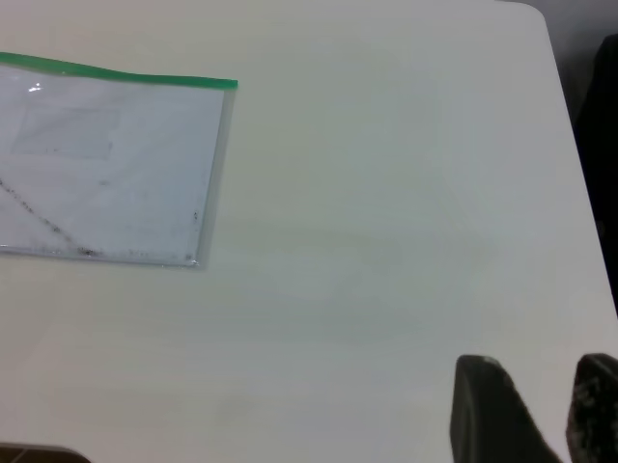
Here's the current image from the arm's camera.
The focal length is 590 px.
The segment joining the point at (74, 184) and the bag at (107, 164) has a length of 37 mm.
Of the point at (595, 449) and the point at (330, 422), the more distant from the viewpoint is the point at (330, 422).
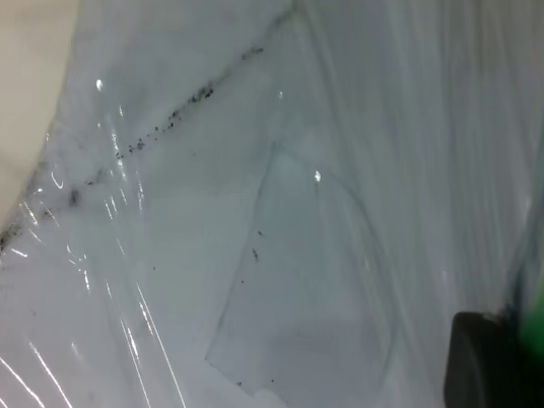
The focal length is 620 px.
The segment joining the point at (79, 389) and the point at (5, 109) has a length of 136 mm.
